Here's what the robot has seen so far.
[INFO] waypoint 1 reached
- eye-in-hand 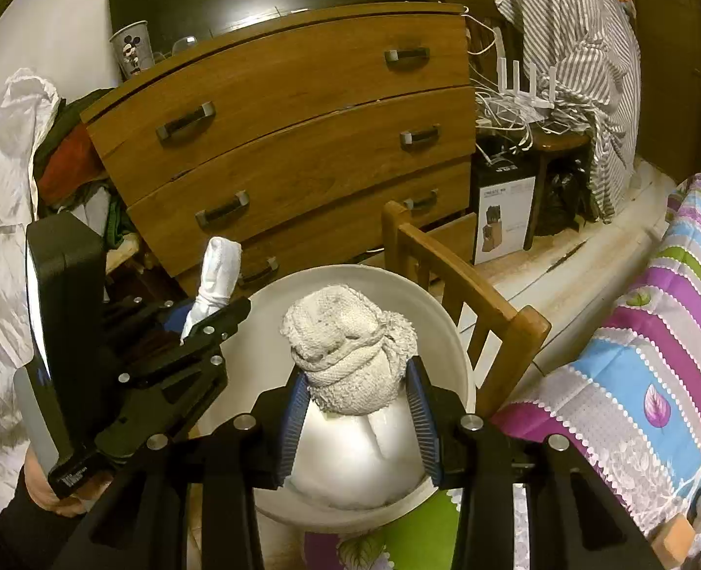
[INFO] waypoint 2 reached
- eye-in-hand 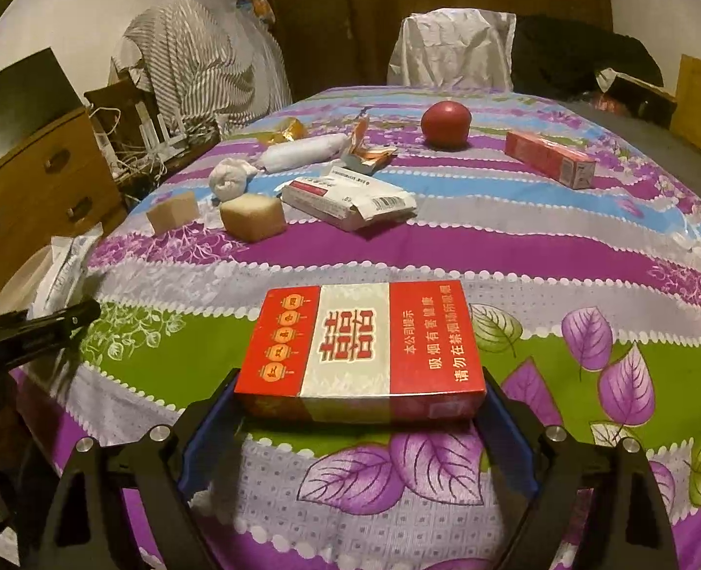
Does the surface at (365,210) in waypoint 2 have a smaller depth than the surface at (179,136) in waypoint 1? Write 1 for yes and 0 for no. 1
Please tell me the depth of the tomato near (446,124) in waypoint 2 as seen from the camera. 35 centimeters
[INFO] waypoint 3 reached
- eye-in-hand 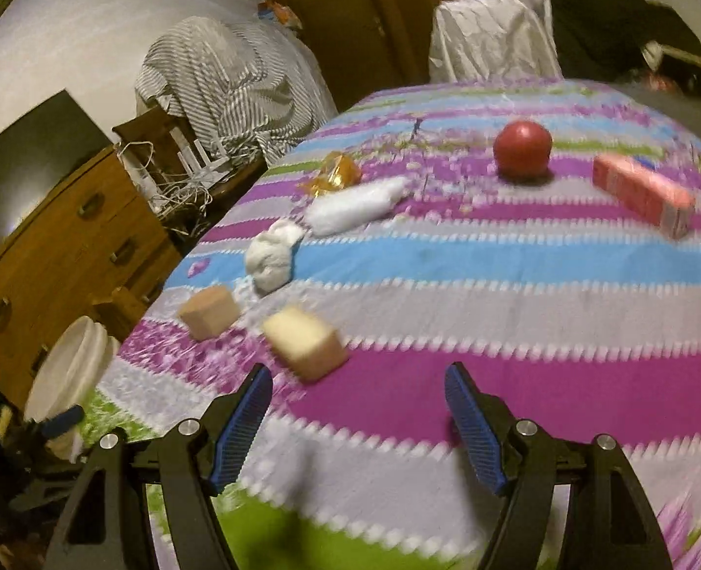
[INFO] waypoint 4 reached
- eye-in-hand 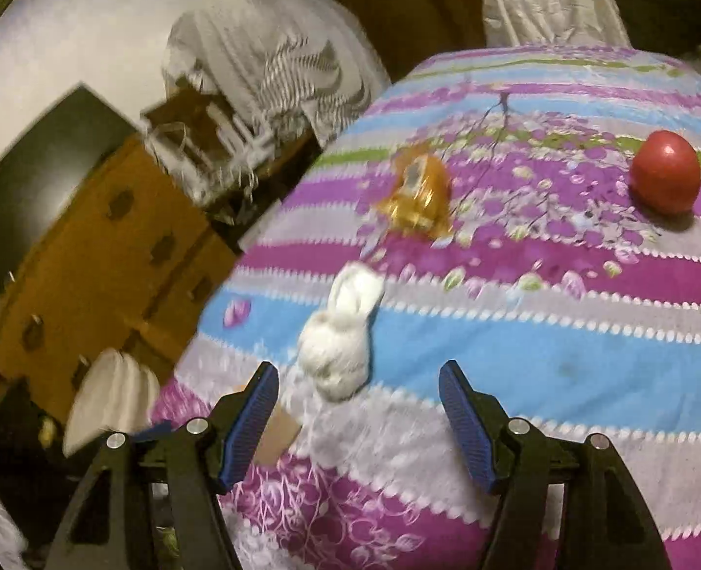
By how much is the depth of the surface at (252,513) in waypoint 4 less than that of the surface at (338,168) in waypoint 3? 21 centimeters
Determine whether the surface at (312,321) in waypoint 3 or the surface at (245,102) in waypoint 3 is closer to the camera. the surface at (312,321) in waypoint 3
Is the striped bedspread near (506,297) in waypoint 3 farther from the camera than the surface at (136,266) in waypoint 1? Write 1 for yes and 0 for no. 0
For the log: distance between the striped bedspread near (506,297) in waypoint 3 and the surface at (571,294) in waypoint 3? 5 centimeters
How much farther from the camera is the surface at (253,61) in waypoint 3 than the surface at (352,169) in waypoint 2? 89 centimeters
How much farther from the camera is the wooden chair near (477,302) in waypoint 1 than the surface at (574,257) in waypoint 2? 12 centimeters
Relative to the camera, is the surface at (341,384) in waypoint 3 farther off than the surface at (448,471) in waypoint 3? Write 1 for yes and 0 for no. 1
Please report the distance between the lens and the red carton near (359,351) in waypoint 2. 10 centimeters
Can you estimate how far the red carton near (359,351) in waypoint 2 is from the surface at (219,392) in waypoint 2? 5 centimeters
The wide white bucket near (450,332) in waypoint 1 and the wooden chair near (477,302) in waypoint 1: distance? 7 centimeters
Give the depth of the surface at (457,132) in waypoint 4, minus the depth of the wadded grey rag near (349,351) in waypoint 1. 24 centimeters
